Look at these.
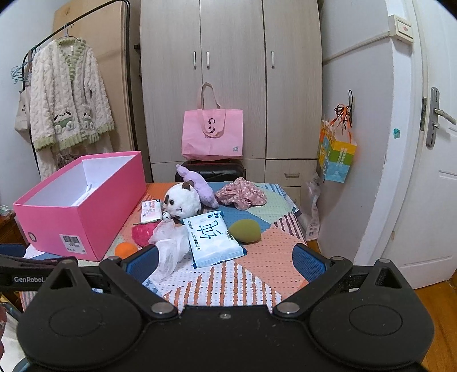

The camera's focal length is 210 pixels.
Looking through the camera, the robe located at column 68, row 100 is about 0.82m away.
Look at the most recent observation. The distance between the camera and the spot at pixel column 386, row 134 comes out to 0.56m.
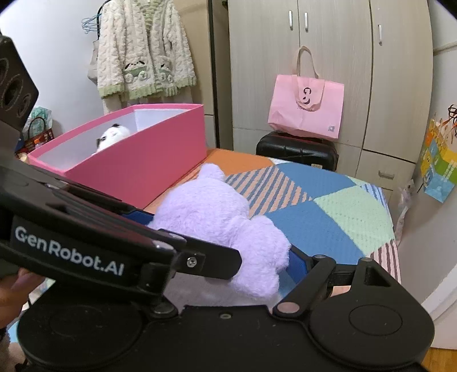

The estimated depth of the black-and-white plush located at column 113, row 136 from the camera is 0.31m.
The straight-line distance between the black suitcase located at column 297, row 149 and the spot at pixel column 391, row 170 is 0.57m.
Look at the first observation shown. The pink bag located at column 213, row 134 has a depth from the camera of 1.07m.
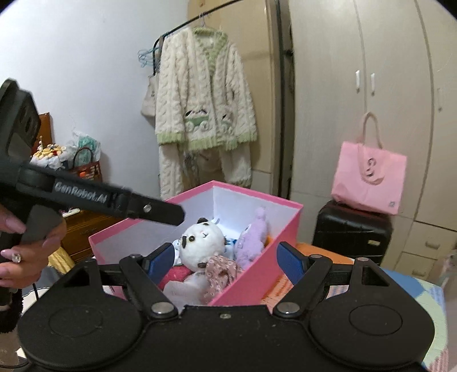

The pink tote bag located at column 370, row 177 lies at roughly 0.74m from the camera.
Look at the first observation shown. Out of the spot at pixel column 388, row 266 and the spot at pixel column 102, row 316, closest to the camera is the spot at pixel column 102, row 316.
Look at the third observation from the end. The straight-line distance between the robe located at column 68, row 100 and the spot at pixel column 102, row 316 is 1.24m.
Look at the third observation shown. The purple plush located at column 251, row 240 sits 0.31m from the camera.
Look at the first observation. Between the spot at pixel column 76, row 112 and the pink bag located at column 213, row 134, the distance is 0.78m.
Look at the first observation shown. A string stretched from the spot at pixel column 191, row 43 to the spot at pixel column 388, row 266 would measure 1.26m.
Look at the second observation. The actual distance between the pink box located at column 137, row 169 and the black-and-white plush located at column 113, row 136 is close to 0.10m.
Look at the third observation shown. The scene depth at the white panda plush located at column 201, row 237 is 0.30m.
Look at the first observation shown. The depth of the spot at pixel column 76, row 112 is 0.88m.
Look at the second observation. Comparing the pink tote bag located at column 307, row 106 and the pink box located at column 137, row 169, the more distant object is the pink tote bag.
